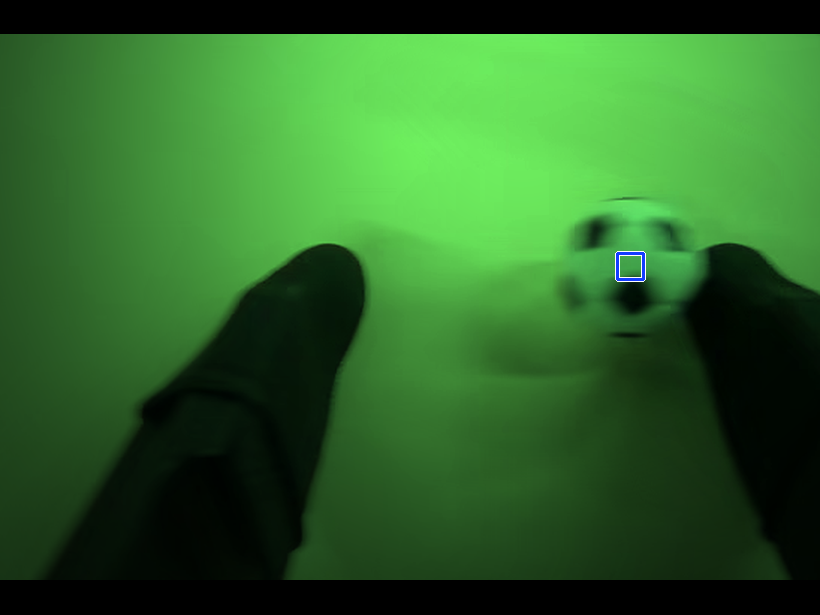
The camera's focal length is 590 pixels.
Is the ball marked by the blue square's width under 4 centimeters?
Yes
